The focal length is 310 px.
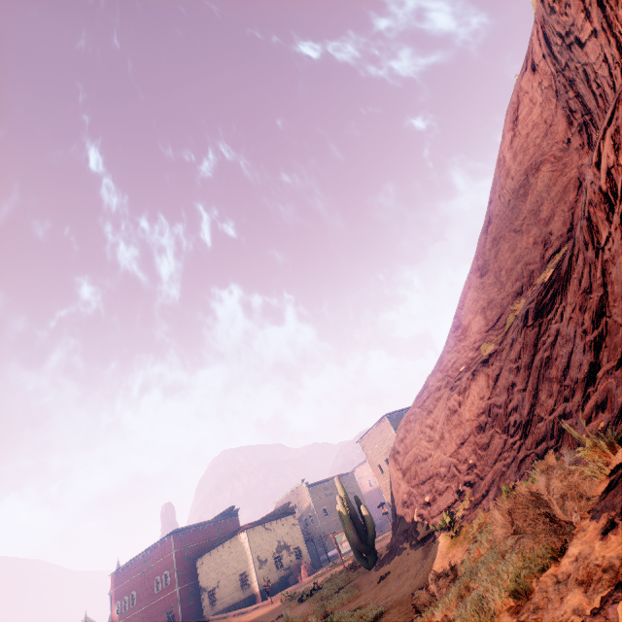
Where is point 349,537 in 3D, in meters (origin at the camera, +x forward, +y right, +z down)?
(15.27, 1.88, 11.14)

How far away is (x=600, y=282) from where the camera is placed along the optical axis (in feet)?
17.1

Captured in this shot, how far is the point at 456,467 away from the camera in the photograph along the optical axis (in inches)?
455

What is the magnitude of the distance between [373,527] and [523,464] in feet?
33.4

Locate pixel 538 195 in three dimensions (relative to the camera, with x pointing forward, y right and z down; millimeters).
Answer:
(11227, 8227, -4157)

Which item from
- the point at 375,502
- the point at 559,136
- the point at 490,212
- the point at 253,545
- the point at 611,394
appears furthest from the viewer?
the point at 375,502

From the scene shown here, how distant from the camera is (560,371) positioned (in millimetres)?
6512

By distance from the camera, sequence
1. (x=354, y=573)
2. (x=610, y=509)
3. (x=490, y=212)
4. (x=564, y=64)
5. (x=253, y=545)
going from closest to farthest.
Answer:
1. (x=610, y=509)
2. (x=564, y=64)
3. (x=490, y=212)
4. (x=354, y=573)
5. (x=253, y=545)

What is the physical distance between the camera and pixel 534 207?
11.5 metres

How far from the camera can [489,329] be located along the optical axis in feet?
44.7

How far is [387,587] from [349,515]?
5.59 meters

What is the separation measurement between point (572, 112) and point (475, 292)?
7817mm

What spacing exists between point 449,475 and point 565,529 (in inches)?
414

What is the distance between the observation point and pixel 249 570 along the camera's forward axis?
3647cm

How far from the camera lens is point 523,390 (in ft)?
27.6

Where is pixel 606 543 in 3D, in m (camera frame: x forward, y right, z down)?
(2.12, 2.02, 1.59)

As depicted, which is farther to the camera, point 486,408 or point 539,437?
point 486,408

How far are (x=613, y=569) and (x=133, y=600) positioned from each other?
6272 cm

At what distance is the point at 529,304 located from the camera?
9086mm

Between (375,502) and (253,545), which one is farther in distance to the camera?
(375,502)

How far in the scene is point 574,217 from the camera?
956 cm

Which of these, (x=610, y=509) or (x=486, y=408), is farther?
(x=486, y=408)

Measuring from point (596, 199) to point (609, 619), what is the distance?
565cm
